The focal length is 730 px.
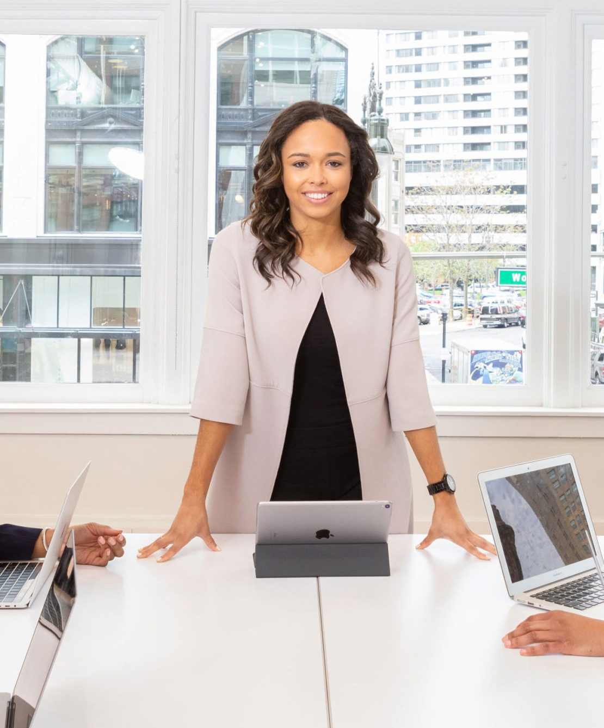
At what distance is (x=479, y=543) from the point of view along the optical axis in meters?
1.51

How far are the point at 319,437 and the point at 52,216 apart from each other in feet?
6.64

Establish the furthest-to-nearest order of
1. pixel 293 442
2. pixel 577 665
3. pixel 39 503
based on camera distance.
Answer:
pixel 39 503 → pixel 293 442 → pixel 577 665

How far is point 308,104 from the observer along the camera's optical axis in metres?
1.69

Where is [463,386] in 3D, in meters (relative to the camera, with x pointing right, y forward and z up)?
(0.71, 3.20, -0.10)

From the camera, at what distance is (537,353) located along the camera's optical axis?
320 centimetres

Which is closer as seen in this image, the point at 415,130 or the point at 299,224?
the point at 299,224

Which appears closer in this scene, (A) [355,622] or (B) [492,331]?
(A) [355,622]

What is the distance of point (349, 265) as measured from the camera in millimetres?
1707

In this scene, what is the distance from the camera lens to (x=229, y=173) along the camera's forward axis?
3.15m

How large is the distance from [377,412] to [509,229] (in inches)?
71.0

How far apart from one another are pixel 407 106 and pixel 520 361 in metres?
1.23

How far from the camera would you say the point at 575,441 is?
10.0 feet

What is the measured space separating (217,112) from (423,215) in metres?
1.00

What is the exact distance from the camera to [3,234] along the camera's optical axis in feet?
10.4

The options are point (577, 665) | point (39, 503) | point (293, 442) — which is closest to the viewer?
point (577, 665)

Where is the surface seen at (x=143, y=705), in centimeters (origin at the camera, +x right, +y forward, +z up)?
(-20, 90, -42)

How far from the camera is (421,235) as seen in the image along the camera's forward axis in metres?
3.22

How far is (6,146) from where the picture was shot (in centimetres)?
315

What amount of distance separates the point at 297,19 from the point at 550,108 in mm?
1142

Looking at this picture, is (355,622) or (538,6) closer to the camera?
(355,622)

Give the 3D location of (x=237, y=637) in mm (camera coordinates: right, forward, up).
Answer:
(-97, 1097, -413)

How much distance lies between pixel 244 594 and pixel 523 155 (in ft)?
8.36
